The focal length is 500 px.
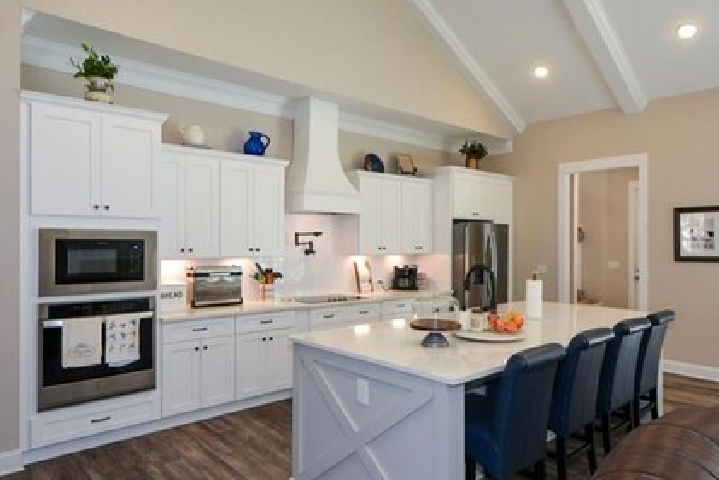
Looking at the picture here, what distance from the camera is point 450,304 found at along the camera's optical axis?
3.17 meters

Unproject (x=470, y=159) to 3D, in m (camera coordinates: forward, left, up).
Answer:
(6.74, -1.53, 1.10)

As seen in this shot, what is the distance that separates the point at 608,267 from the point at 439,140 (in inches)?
140

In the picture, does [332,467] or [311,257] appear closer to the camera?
[332,467]

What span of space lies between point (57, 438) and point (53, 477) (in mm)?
308

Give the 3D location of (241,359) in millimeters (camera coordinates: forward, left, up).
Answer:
(4307, 998, -1019)

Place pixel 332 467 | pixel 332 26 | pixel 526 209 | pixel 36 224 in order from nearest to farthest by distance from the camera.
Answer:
pixel 332 467, pixel 36 224, pixel 332 26, pixel 526 209

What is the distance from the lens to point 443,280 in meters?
6.38

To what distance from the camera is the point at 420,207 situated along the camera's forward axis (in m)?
6.23

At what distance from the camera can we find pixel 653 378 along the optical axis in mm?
3620

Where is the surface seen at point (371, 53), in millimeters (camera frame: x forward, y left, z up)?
(5171, -133, 1947)

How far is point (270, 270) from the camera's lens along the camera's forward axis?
506 cm

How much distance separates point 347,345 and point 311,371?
34 centimetres

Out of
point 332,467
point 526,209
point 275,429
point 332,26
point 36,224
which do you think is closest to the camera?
point 332,467

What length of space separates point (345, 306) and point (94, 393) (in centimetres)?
233

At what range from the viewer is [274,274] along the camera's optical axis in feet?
16.6

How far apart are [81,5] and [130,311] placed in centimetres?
212

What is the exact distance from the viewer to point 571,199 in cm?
644

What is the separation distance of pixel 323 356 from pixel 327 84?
293 centimetres

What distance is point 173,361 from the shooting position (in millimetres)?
3924

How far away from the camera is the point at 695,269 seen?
531 cm

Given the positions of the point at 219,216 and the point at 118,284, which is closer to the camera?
the point at 118,284

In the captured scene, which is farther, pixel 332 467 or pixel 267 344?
pixel 267 344
